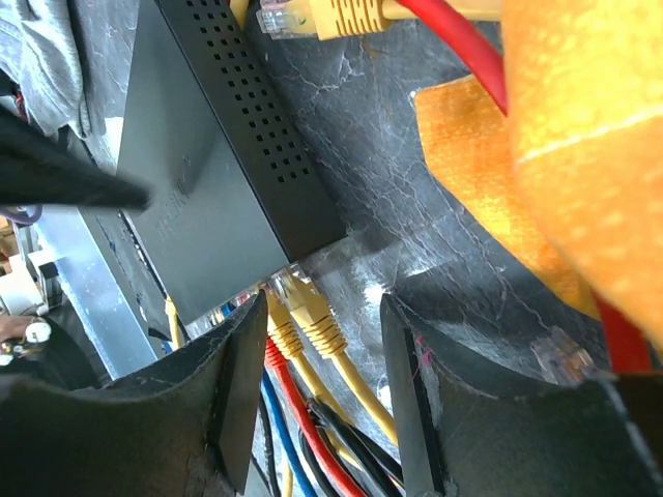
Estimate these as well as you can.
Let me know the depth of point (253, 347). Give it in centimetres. 11.9 centimetres
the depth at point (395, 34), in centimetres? 11.1 centimetres
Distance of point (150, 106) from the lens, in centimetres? 15.8 centimetres
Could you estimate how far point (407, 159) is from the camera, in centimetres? 12.3 centimetres
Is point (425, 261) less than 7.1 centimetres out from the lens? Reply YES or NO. NO
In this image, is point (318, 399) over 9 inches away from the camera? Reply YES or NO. NO
